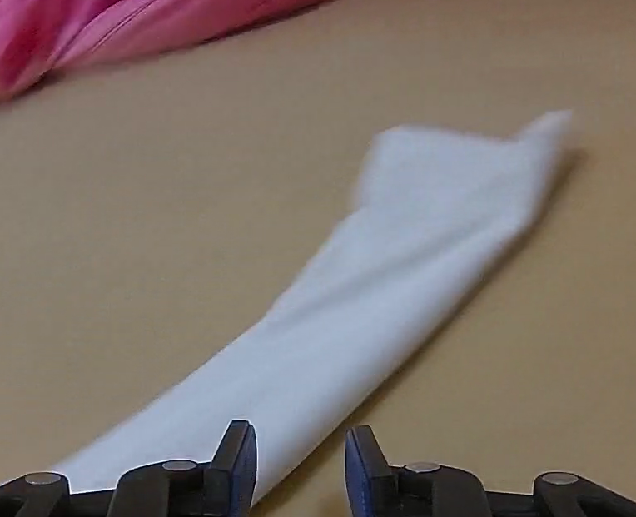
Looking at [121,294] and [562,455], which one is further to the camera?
[121,294]

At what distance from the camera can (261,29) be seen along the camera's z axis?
1.862ft

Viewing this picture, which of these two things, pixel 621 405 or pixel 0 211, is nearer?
pixel 621 405

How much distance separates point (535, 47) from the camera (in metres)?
0.345

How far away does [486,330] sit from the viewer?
0.209 metres

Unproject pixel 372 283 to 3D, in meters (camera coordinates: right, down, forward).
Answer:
(0.020, 0.009, 0.237)

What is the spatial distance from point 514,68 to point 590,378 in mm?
216

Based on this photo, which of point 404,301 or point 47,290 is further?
point 47,290

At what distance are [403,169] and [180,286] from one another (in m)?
0.118

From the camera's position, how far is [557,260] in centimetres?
21.9

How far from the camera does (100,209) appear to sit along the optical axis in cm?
39.9

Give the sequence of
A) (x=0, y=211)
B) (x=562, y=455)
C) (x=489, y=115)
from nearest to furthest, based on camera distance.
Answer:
(x=562, y=455), (x=489, y=115), (x=0, y=211)

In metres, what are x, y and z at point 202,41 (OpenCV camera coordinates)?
(-0.114, -0.220, 0.603)

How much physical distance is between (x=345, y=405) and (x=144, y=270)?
0.527 feet

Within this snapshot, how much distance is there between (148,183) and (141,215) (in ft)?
0.126

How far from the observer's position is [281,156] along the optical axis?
1.166 feet

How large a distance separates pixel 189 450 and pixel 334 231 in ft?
0.430

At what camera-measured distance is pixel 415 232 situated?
0.818 ft

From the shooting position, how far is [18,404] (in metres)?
0.275

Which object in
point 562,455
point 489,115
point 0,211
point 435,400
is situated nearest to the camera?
point 562,455

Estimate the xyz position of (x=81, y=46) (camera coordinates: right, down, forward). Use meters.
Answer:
(-0.273, -0.252, 0.672)

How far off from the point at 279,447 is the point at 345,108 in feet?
0.787

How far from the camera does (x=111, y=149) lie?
1.559 ft
